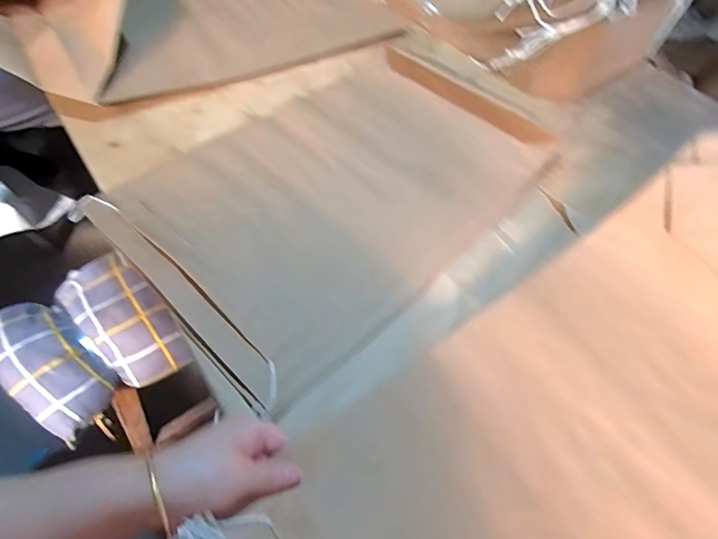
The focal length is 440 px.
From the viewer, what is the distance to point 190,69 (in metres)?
0.71

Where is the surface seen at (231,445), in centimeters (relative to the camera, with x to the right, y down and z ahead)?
(-9.4, 13.0, 31.9)

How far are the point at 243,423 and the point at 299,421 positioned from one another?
106 mm

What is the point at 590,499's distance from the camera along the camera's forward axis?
384 millimetres

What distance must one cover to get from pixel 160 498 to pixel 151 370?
425mm

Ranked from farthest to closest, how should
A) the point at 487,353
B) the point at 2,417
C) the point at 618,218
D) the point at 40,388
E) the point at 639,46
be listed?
the point at 2,417
the point at 639,46
the point at 40,388
the point at 618,218
the point at 487,353

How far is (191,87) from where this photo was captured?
701mm

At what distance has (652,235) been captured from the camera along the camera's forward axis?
0.48 metres

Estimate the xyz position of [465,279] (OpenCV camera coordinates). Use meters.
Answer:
(0.129, 0.013, 0.548)

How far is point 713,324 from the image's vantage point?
0.45 metres

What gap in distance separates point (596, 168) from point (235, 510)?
0.68 metres

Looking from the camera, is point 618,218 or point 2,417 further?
point 2,417

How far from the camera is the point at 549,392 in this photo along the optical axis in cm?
42.4

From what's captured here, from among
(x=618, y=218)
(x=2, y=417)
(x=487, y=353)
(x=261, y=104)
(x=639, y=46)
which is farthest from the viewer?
(x=2, y=417)

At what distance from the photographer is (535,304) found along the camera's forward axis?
1.501 ft

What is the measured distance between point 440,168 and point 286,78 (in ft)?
1.01

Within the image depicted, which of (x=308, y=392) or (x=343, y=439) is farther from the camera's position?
(x=308, y=392)

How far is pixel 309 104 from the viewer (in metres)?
0.72

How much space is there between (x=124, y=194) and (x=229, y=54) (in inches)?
12.80

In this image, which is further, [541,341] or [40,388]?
[40,388]

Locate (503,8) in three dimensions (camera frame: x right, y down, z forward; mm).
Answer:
(247, -449, 791)

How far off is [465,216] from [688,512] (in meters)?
0.38

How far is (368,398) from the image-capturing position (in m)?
0.38
